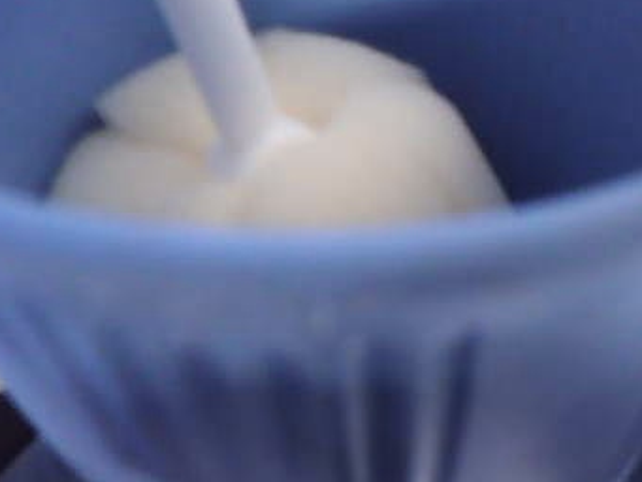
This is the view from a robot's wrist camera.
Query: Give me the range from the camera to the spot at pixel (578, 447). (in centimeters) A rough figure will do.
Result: 7 cm
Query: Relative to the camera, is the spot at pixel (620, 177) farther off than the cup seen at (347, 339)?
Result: yes
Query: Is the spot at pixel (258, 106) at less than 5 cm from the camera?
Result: no
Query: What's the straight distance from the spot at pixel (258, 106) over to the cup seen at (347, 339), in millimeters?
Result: 55 mm
